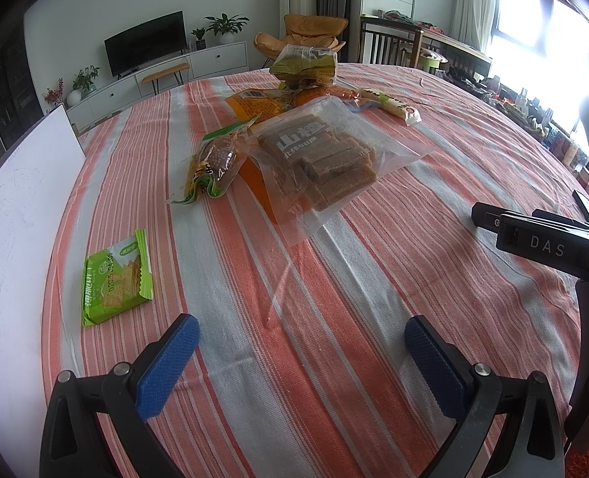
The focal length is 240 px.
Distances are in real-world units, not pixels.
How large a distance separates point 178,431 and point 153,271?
9.3 centimetres

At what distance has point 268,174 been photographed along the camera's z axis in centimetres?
15.3

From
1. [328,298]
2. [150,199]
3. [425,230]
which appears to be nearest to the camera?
[328,298]

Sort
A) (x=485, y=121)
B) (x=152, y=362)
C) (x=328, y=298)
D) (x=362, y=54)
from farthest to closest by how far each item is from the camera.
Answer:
(x=362, y=54) > (x=485, y=121) > (x=328, y=298) > (x=152, y=362)

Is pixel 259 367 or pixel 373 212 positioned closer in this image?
pixel 259 367

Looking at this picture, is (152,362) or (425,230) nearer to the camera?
(152,362)

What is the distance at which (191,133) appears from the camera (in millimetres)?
235

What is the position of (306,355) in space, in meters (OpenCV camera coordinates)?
(0.005, 0.053, 0.101)

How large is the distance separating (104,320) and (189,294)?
0.061 m

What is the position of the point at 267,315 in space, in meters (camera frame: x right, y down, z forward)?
(-0.013, 0.037, 0.114)

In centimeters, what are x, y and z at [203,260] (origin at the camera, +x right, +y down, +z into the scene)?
(-5.3, 1.2, 13.4)

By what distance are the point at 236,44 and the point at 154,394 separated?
280.1cm

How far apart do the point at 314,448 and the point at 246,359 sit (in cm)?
5.2

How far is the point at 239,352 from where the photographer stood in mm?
102

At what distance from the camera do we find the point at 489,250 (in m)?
0.134

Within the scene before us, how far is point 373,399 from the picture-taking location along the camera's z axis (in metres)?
0.086

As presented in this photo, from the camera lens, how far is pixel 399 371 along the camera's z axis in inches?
3.67

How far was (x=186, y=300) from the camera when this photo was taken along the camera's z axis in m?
0.118

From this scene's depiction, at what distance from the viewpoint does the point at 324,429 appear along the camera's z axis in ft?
0.259

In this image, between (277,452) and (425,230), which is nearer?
(277,452)

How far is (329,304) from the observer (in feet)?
0.383

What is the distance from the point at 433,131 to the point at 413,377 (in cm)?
27.4

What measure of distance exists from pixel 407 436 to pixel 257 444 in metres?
0.067
